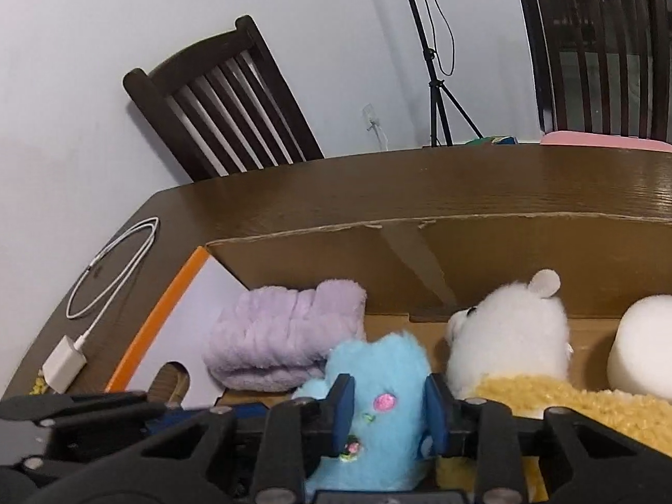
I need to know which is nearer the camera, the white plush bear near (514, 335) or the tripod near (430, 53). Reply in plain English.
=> When the white plush bear near (514, 335) and the tripod near (430, 53) are compared by distance to the camera, the closer is the white plush bear.
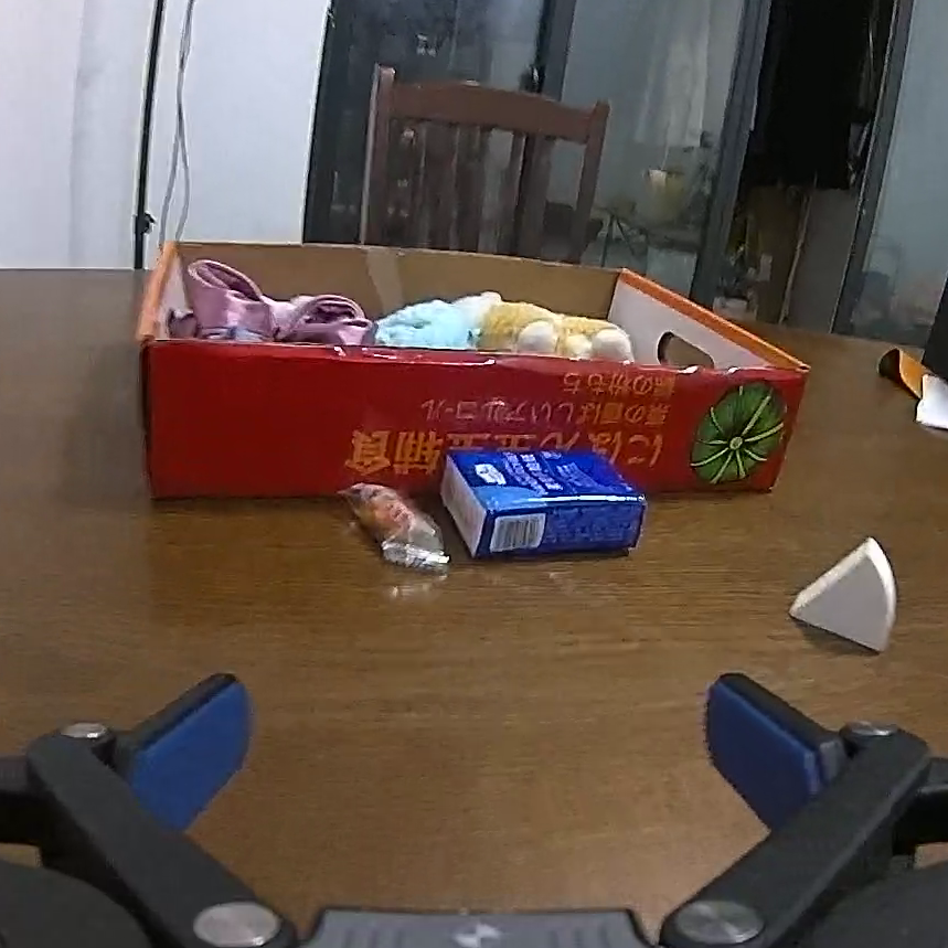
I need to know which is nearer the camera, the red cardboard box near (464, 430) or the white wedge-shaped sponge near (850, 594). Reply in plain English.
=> When the red cardboard box near (464, 430) and the white wedge-shaped sponge near (850, 594) are compared by distance to the camera, the closer is the white wedge-shaped sponge.
